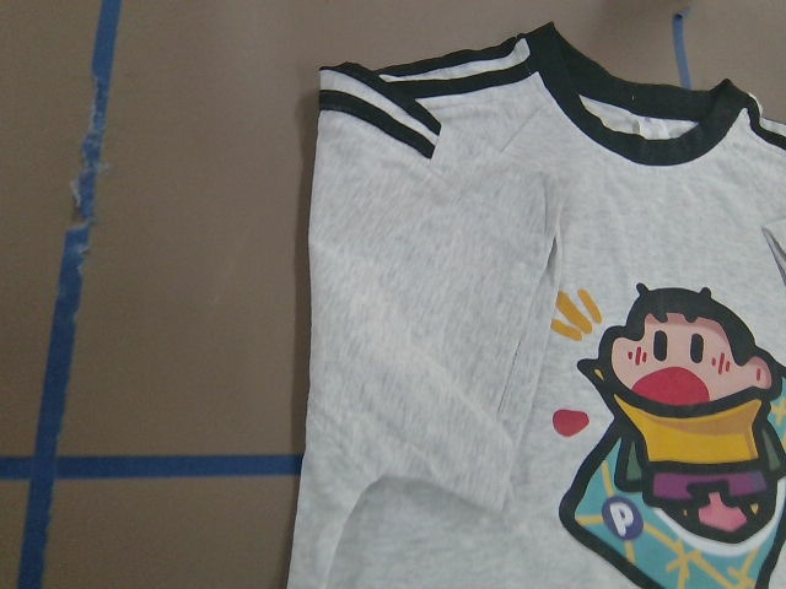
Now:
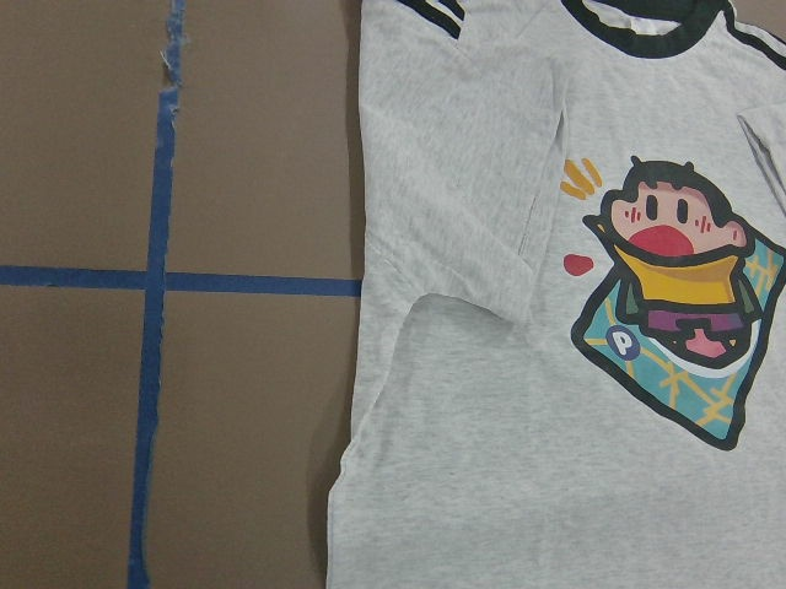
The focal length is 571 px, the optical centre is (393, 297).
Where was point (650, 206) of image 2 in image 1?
[658, 344]
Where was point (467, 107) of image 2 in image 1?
[443, 232]
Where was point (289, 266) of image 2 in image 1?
[213, 442]
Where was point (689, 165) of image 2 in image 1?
[706, 291]
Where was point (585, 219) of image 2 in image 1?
[580, 364]
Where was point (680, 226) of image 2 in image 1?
[694, 367]
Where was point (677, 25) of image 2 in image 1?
[693, 125]
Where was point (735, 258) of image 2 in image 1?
[758, 402]
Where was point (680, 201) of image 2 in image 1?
[695, 336]
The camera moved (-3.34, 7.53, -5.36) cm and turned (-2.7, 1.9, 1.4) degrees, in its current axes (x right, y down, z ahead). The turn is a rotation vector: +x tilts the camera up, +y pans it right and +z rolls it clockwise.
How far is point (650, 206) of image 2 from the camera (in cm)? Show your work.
Same point in image 1: (658, 344)
Lens distortion: small
Without the rotation = (658, 344) rotated by (2.7, -1.9, -1.4) degrees = (635, 310)
Shift in y = 310 - 206 = 104 px
Pixels from centre = 310 - 297 = 13 px
Depth = (focal length * move down - pixels from centre * move ahead) / shift = (571 * 7.53 - 13 * (-5.36)) / 104 = (4299.63 - (-69.68)) / 104 = 4369.31 / 104 = 42.0 cm
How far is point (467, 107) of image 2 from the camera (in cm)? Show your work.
Same point in image 1: (443, 232)
Lens distortion: small
Without the rotation = (443, 232) rotated by (2.7, -1.9, -1.4) degrees = (422, 204)
Shift in y = 204 - 107 = 97 px
Pixels from centre = 204 - 297 = -93 px
Depth = (focal length * move down - pixels from centre * move ahead) / shift = (571 * 7.53 - (-93) * (-5.36)) / 97 = (4299.63 - 498.48) / 97 = 3801.15 / 97 = 39.2 cm
